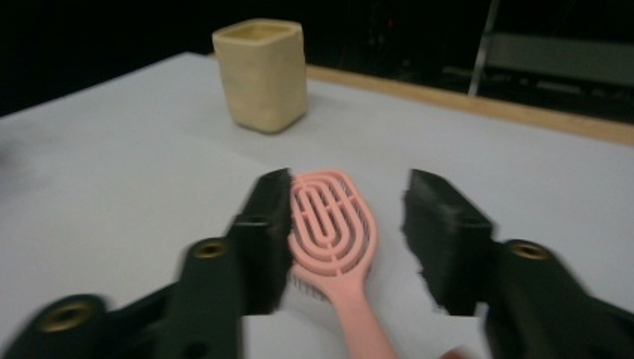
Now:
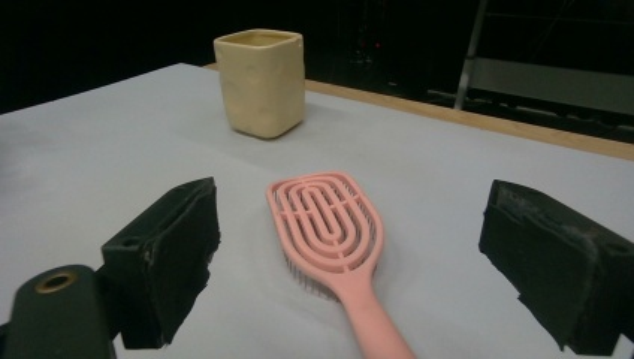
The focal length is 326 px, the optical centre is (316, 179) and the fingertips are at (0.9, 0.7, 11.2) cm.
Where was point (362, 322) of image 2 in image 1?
[350, 325]
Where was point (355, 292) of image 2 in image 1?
[346, 295]
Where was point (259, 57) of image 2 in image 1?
[257, 53]
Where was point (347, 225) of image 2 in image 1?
[341, 226]
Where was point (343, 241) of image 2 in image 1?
[336, 244]
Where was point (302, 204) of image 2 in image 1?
[299, 205]
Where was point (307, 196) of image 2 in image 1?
[303, 197]
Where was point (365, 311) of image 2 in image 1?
[354, 315]
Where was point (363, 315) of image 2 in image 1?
[351, 318]
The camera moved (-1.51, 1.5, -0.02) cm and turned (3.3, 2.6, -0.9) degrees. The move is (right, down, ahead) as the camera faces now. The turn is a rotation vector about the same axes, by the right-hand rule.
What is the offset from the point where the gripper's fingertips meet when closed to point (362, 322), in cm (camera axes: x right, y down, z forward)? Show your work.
In image 1: (350, 325)
Lens distortion: small
Corrected for the turn = (350, 325) rotated by (-3.3, -2.6, 0.9) degrees = (333, 348)
Shift in x = 333 - 362 = -29 px
Pixels from centre = 333 - 316 = 17 px
Depth = (focal length * move right - pixels from centre * move ahead) / shift = (326 * (-1.51) - 17 * (-0.02)) / (-29) = (-492.26 - (-0.34)) / (-29) = -491.92 / (-29) = 17.0 cm
Right of the camera = (x - centre x) * depth / focal length = (362 - 316) * 17.0 / 326 = 2.4 cm
Down from the camera = (y - centre y) * depth / focal length = (322 - 179) * 17.0 / 326 = 7.5 cm
Offset = (right, down, depth) - fingertips = (2.4, 7.5, 17.0) - (0.9, 0.7, 11.2) = (1.5, 6.8, 5.8) cm
Between the fingers? no
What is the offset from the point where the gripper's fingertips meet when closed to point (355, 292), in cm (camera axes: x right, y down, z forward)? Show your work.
In image 1: (346, 295)
Lens distortion: small
Corrected for the turn = (346, 295) rotated by (-3.3, -2.6, 0.9) degrees = (330, 317)
Shift in x = 330 - 355 = -25 px
Pixels from centre = 330 - 316 = 14 px
Depth = (focal length * move right - pixels from centre * move ahead) / shift = (326 * (-1.51) - 14 * (-0.02)) / (-25) = (-492.26 - (-0.28)) / (-25) = -491.98 / (-25) = 19.7 cm
Right of the camera = (x - centre x) * depth / focal length = (355 - 316) * 19.7 / 326 = 2.4 cm
Down from the camera = (y - centre y) * depth / focal length = (292 - 179) * 19.7 / 326 = 6.8 cm
Offset = (right, down, depth) - fingertips = (2.4, 6.8, 19.7) - (0.9, 0.7, 11.2) = (1.5, 6.1, 8.5) cm
Between the fingers? no
